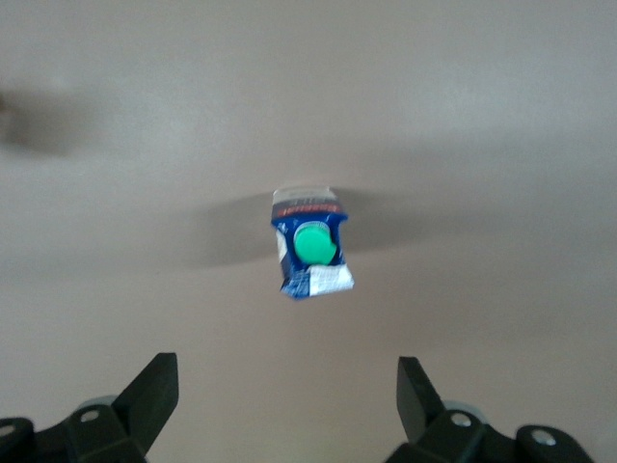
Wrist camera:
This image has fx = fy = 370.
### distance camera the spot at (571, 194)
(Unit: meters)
Roughly 0.536m.

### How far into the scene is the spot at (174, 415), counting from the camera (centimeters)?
Roughly 57.5cm.

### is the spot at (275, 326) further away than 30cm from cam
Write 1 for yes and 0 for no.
1

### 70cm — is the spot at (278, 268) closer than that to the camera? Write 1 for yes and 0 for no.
1

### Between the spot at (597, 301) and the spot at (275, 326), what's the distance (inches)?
Roughly 20.0in.

